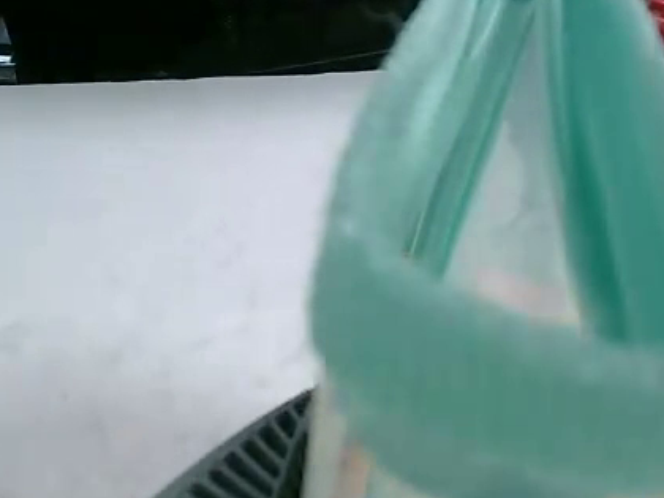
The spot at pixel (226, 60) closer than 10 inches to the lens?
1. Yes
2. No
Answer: 2
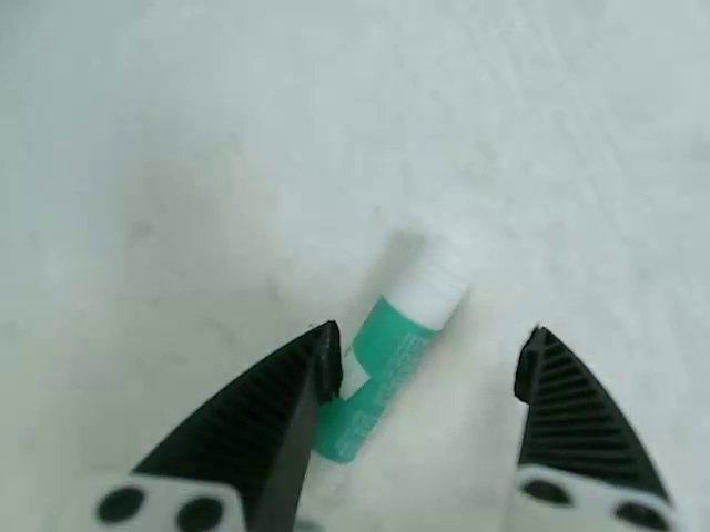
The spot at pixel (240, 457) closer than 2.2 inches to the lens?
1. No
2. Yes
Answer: 1
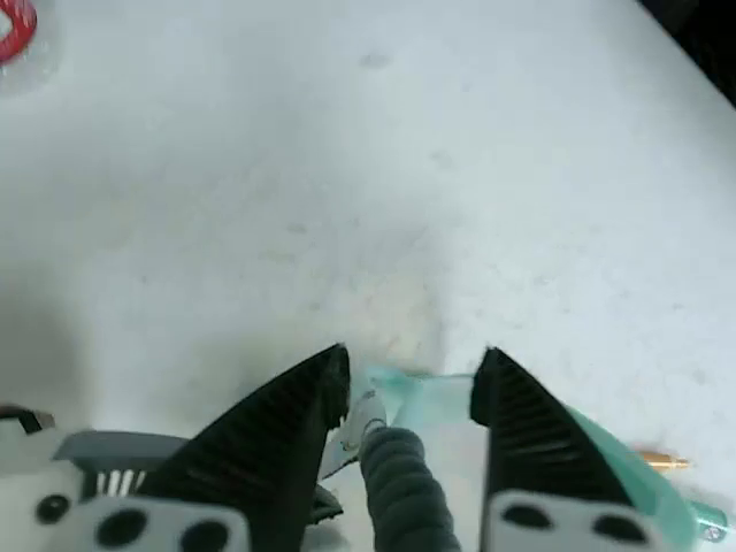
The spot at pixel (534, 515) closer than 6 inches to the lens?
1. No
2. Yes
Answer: 2
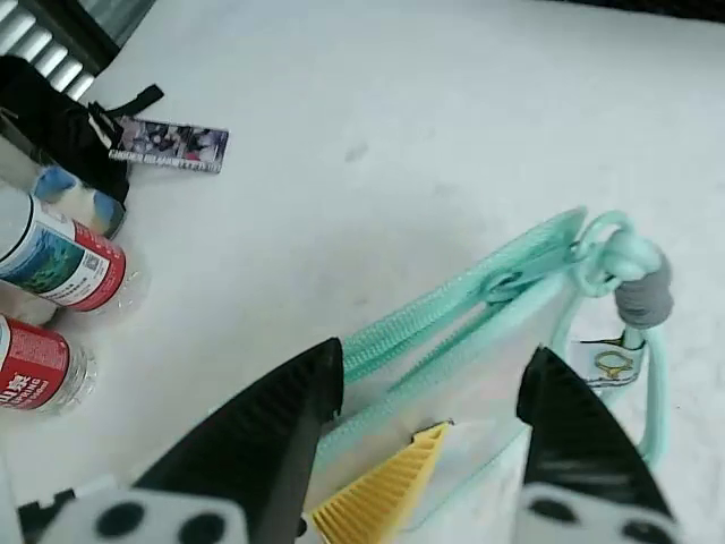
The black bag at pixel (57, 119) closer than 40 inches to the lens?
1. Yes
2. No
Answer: 1
